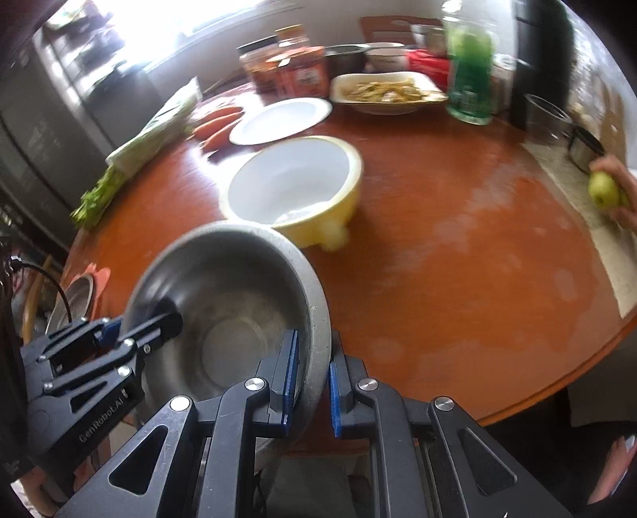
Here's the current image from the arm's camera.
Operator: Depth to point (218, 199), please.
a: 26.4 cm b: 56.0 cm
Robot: a
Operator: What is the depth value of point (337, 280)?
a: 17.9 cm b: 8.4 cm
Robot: a
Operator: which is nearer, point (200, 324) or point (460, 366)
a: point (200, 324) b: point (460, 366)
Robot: b
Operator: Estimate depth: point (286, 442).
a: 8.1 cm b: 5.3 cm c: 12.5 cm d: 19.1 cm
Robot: a
